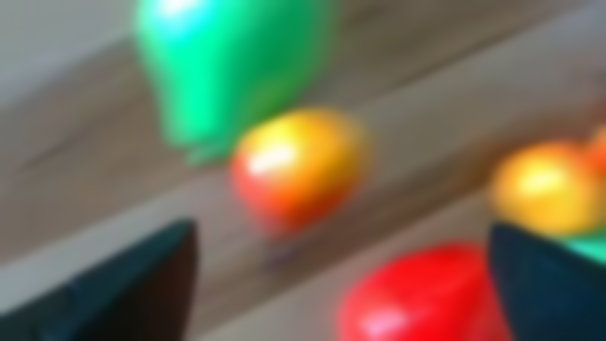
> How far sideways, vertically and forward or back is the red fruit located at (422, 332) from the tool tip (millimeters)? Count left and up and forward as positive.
-28, -43, 24
